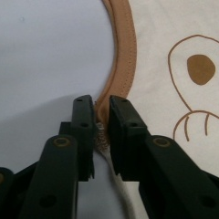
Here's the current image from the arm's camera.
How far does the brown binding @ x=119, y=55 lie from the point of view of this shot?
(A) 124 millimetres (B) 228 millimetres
(A) 124 millimetres
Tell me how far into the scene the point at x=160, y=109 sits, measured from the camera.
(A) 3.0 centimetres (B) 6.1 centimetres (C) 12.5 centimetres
(C) 12.5 centimetres
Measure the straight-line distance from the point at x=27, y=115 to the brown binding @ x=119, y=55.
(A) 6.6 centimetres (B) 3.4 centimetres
(A) 6.6 centimetres
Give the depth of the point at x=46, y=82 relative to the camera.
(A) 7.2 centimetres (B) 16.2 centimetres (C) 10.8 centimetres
(C) 10.8 centimetres
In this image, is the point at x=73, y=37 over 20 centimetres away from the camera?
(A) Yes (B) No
(B) No
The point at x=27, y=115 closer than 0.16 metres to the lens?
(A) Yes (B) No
(A) Yes
